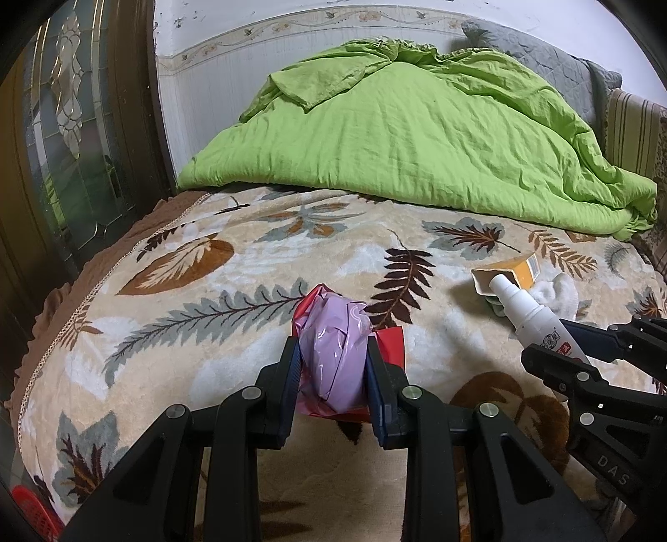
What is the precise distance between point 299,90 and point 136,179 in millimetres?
682

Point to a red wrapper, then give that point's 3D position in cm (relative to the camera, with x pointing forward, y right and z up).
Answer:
(389,343), at (13.1, 3.1, -3.5)

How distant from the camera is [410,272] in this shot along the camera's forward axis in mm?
270

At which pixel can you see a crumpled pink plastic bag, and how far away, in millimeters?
(335, 355), 95 millimeters

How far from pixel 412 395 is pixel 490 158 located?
0.54 m

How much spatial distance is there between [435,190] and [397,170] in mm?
77

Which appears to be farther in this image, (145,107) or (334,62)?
(145,107)

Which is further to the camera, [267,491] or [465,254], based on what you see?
[465,254]

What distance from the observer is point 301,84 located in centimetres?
47.0

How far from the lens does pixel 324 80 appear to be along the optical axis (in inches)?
17.65

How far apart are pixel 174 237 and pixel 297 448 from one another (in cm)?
36.3

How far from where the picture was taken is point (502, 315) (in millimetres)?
212

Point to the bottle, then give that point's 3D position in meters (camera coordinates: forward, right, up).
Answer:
(530, 311), at (0.126, 0.126, -0.021)

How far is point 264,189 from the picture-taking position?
1.583 feet

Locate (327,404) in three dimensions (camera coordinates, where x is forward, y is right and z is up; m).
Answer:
(0.091, -0.002, -0.049)

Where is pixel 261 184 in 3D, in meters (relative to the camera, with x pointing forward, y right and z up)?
(0.500, -0.148, 0.196)

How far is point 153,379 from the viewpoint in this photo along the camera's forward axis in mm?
165

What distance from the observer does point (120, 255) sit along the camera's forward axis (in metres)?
0.33

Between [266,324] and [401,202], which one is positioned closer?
[266,324]

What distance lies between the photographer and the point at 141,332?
207 mm
